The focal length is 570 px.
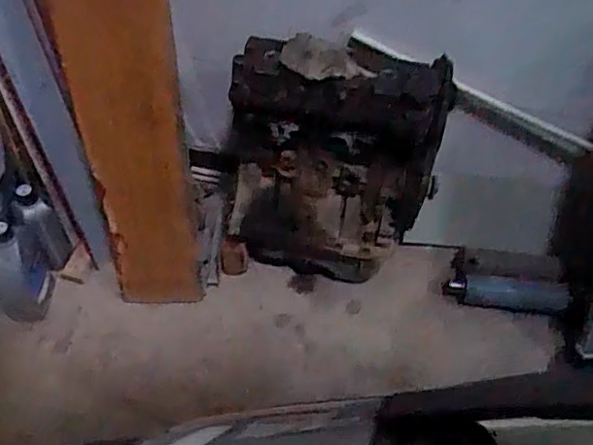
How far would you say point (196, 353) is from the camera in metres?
1.280

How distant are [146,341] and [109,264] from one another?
0.626 feet

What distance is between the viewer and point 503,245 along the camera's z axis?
1416 millimetres

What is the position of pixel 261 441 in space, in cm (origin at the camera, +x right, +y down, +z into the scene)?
(-2.5, 15.9, 41.6)

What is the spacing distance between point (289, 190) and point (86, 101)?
43.6 cm

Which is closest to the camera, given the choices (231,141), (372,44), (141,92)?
(141,92)

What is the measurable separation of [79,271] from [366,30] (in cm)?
81.9

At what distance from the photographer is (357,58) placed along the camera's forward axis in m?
1.058

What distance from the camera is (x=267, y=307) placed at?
1331 mm

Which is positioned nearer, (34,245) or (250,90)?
(250,90)

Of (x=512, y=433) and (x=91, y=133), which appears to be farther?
(x=91, y=133)

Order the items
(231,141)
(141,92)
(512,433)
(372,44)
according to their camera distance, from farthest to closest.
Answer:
(231,141)
(372,44)
(141,92)
(512,433)

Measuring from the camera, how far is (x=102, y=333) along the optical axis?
4.163 feet

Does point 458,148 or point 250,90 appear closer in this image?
point 250,90

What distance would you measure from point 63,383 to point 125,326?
168 millimetres

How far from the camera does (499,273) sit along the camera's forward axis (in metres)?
1.360

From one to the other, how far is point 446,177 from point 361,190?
278 millimetres

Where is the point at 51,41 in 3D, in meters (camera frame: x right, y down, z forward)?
(-0.433, -0.320, 1.012)

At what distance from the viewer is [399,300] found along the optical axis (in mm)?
1344

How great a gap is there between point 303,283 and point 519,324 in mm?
502

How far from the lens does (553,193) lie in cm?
135.4

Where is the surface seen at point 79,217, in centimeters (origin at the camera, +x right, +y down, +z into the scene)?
(-47.4, -1.2, 125.2)

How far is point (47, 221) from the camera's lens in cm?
127.7
